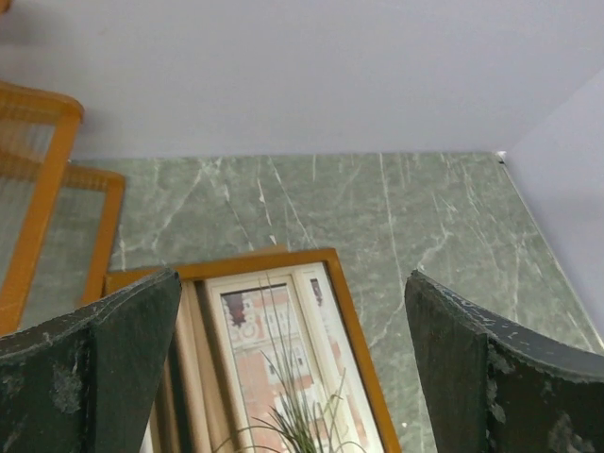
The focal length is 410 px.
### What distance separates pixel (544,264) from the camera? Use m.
0.838 m

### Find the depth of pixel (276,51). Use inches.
21.6 in

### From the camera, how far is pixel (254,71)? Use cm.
56.7 cm

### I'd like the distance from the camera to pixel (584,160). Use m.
0.835 m

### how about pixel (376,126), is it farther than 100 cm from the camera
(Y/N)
N

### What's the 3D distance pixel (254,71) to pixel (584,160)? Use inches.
28.1 in

